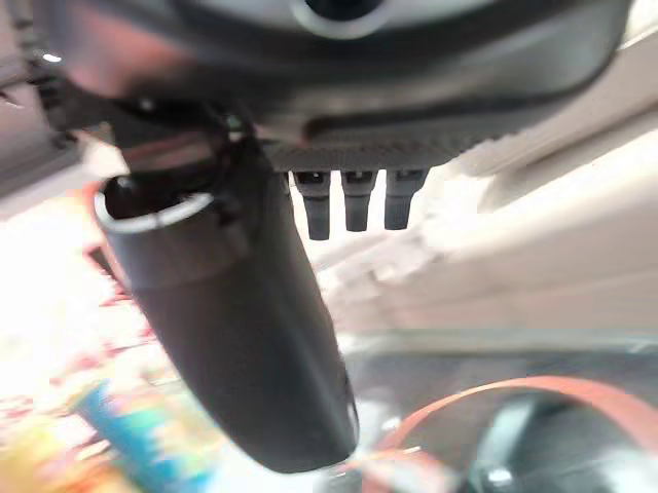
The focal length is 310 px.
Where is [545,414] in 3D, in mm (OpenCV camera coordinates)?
(161, 116, 226)

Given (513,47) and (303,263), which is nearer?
(513,47)

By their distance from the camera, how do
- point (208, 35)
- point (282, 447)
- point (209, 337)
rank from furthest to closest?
1. point (282, 447)
2. point (209, 337)
3. point (208, 35)

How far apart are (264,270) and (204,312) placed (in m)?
0.014

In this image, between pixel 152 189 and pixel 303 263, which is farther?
pixel 303 263

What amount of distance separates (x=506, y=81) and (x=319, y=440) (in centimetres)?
9.7

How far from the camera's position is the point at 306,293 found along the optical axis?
0.077m

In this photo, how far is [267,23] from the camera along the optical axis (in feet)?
0.135

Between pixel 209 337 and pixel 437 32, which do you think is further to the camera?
pixel 209 337

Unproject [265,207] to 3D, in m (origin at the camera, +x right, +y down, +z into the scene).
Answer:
(-0.012, -0.010, 0.063)

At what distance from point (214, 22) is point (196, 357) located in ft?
0.202

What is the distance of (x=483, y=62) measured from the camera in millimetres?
47

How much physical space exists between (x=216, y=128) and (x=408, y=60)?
32mm

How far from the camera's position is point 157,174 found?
55 mm

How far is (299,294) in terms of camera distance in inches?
2.93

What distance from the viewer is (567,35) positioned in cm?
4.5

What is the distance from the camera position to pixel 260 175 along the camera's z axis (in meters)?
0.062

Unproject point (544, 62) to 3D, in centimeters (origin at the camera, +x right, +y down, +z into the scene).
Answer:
(3.4, -3.0, 4.8)

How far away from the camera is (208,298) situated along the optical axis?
0.061 m

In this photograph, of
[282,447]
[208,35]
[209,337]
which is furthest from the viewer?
[282,447]

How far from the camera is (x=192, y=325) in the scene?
64mm

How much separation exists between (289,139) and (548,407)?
27.8 cm
